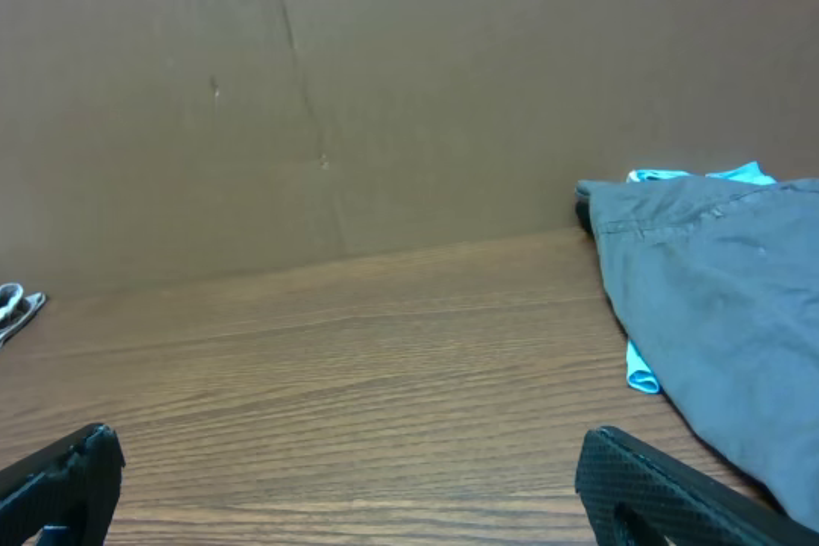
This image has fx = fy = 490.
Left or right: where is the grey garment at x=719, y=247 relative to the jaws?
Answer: Right.
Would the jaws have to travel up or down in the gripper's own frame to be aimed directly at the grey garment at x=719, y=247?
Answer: Down.
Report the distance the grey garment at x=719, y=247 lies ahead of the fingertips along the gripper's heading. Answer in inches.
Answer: 11.9 inches.
